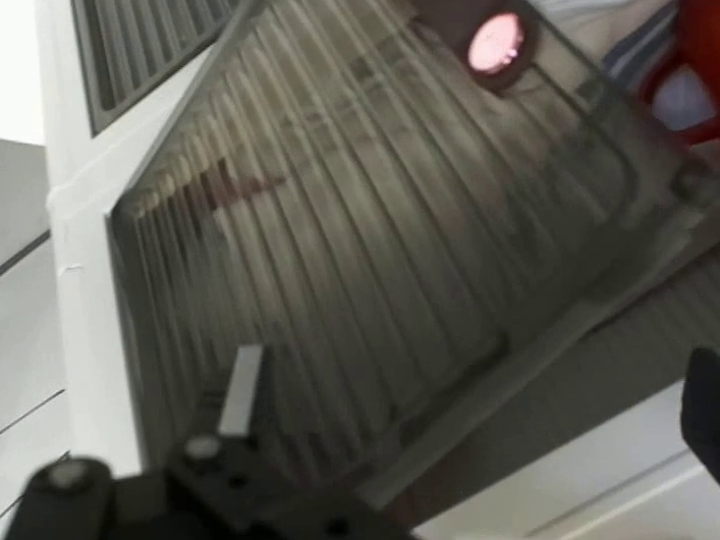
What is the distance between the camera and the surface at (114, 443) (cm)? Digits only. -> 28.8
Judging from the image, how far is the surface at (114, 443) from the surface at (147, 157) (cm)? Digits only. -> 13.9
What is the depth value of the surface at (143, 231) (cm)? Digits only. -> 33.2
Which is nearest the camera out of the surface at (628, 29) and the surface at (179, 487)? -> surface at (179, 487)
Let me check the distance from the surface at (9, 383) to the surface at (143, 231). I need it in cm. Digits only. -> 64.6
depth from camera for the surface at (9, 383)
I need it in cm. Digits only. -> 87.2
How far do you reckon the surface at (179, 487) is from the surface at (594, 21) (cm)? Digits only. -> 31.7
